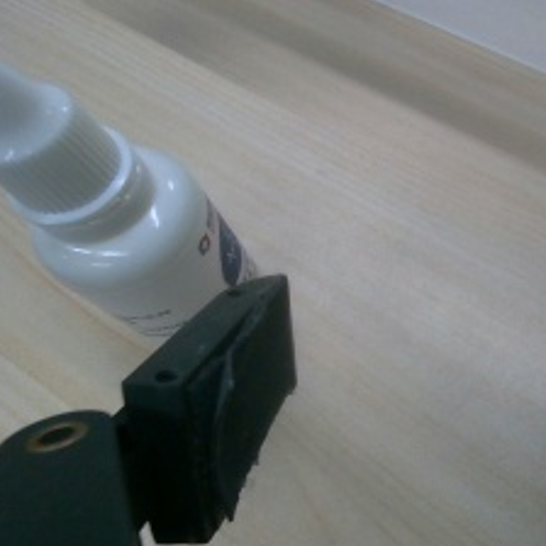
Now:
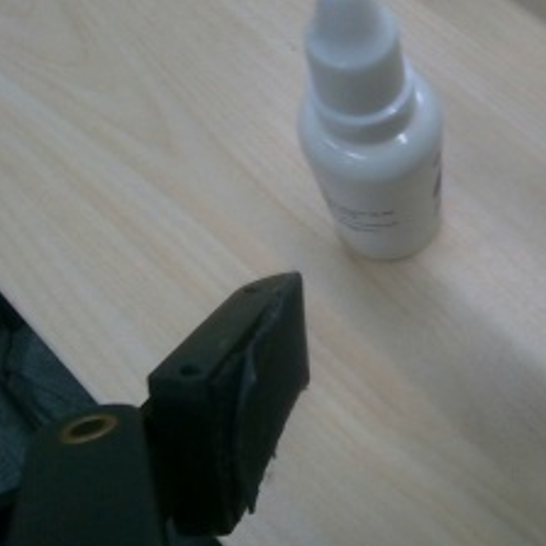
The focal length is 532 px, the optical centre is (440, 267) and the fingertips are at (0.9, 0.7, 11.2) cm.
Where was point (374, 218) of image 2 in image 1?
[152, 320]
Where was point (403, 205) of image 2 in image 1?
[180, 300]
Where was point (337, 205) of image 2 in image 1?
[114, 315]
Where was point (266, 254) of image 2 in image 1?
[78, 376]
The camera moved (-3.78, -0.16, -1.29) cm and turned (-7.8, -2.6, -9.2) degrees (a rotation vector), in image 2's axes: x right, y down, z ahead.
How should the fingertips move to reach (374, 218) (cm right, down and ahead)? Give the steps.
Match in image 1: (152, 320)
Lens distortion: small
Corrected for the turn = (152, 320) rotated by (7.8, 2.6, 9.2) degrees = (183, 204)
Disparity in x = 183 − 374 = -191 px
Pixels from centre = 183 − 440 = -257 px
Depth = (focal length × move right − pixels from centre × move ahead) / disparity = (532 × (-3.78) − (-257) × (-1.29)) / (-191) = (-2010.96 − 331.53) / (-191) = -2342.49 / (-191) = 12.3 cm
Right of the camera = (x − centre x) × depth / focal length = (374 − 440) × 12.3 / 532 = -1.5 cm
Down from the camera = (y − centre y) × depth / focal length = (218 − 267) × 12.3 / 532 = -1.1 cm
From the fingertips = (right, down, depth) − fingertips = (-1.5, -1.1, 12.3) − (0.9, 0.7, 11.2) = (-2.4, -1.8, 1.1) cm
Between the fingers? no
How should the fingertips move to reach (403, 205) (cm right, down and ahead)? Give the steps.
Match in image 1: (180, 300)
Lens distortion: small
Corrected for the turn = (180, 300) rotated by (7.8, 2.6, 9.2) degrees = (212, 188)
Disparity in x = 212 − 403 = -191 px
Pixels from centre = 212 − 440 = -228 px
Depth = (focal length × move right − pixels from centre × move ahead) / disparity = (532 × (-3.78) − (-228) × (-1.29)) / (-191) = (-2010.96 − 294.12) / (-191) = -2305.08 / (-191) = 12.1 cm
Right of the camera = (x − centre x) × depth / focal length = (403 − 440) × 12.1 / 532 = -0.8 cm
Down from the camera = (y − centre y) × depth / focal length = (205 − 267) × 12.1 / 532 = -1.4 cm
From the fingertips = (right, down, depth) − fingertips = (-0.8, -1.4, 12.1) − (0.9, 0.7, 11.2) = (-1.7, -2.1, 0.9) cm
Between the fingers? maybe
